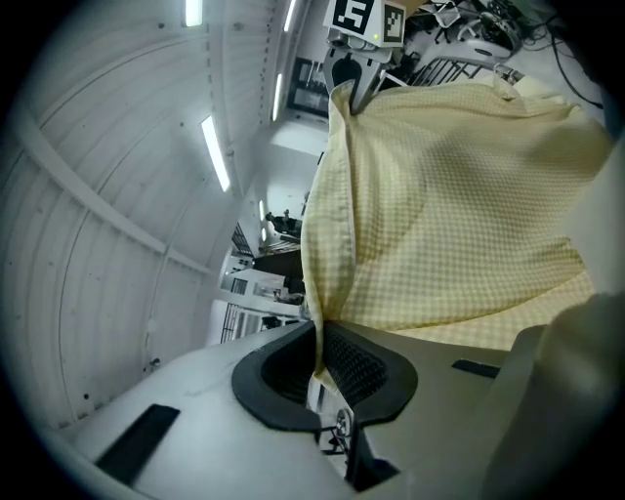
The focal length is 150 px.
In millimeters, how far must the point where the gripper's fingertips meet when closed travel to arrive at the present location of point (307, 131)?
5062

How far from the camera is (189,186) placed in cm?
163.6

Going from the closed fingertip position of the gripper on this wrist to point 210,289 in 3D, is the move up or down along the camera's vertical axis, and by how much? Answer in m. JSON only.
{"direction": "down", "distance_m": 0.811}

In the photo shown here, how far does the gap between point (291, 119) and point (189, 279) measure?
513.9cm

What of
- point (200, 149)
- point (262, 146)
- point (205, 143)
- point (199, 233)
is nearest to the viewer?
point (205, 143)

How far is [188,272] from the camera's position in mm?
2092

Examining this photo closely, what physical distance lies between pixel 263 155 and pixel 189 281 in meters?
3.550

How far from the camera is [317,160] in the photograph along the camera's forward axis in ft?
11.711

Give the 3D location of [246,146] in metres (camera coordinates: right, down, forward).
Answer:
(-1.714, -2.455, 2.933)

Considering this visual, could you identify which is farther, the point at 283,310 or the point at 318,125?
the point at 318,125

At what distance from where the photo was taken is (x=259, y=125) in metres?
3.122

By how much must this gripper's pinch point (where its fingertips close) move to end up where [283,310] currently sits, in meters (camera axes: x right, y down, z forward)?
(-0.748, 1.265, 2.902)

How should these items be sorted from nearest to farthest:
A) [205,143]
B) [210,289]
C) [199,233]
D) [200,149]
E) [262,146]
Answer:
[205,143], [200,149], [199,233], [210,289], [262,146]

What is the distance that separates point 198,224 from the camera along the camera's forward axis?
7.024 ft

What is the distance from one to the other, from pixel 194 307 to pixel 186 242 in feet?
4.709

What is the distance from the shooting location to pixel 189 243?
2.001 m

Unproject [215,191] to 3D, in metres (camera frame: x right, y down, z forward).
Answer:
(-1.956, -1.092, 2.387)

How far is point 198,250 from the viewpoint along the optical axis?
2310 mm

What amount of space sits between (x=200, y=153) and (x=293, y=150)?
2.362 m

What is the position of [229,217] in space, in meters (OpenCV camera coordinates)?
(-2.117, -0.766, 3.214)

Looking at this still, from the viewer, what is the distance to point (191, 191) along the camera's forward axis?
67.91 inches

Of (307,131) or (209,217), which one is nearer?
(209,217)

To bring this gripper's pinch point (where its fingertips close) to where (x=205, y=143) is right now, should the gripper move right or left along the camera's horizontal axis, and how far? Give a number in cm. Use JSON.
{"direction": "left", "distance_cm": 127.7}

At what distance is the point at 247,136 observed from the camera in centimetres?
277.4

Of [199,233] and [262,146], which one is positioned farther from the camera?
[262,146]

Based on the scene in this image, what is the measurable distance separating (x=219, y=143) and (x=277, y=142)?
175.2 centimetres

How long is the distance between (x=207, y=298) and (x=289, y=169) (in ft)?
12.803
